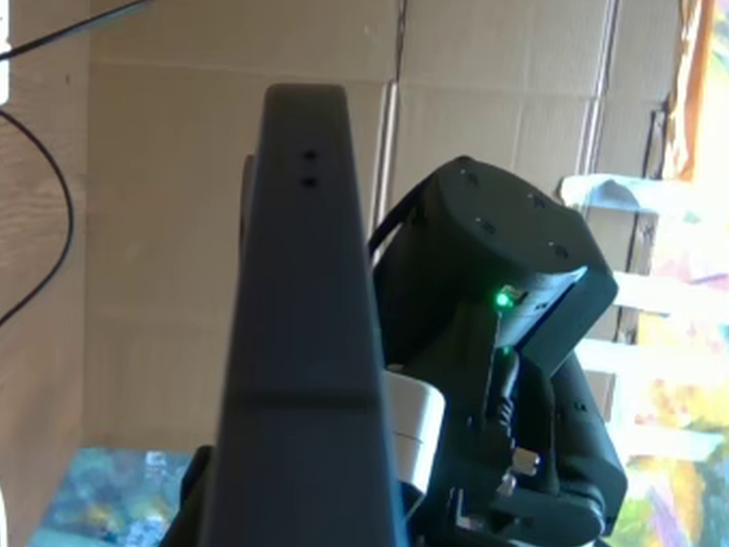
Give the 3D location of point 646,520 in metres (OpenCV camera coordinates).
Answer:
(0.470, 0.418, 1.270)

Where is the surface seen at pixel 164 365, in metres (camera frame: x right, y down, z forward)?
(-0.312, 0.143, 1.052)

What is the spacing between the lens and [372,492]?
0.064 metres

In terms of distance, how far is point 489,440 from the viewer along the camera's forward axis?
0.159 m

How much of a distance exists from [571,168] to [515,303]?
0.907 m

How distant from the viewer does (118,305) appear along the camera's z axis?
102.0 centimetres

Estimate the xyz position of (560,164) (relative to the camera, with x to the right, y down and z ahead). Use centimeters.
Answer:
(28.6, -16.4, 108.2)

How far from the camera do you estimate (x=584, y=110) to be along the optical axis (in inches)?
42.02

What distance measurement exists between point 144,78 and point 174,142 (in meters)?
0.100

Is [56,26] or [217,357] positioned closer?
[56,26]

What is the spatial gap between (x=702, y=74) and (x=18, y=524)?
109.9cm

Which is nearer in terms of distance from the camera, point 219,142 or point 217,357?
point 219,142

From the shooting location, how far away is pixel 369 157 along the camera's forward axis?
1032 millimetres

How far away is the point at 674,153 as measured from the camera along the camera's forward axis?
110.8 centimetres

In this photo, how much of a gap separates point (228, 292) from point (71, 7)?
45.5cm

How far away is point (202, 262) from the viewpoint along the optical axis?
102.5 cm

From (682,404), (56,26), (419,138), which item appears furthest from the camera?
(682,404)

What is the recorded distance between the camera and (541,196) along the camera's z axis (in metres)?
0.265

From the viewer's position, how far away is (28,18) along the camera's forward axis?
66.3 centimetres

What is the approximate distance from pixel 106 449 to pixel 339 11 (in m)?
0.757

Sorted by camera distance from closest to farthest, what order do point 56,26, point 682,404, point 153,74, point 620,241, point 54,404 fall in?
point 56,26
point 54,404
point 153,74
point 620,241
point 682,404

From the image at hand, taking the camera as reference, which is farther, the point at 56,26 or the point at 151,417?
the point at 151,417

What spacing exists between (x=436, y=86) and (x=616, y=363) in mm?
531
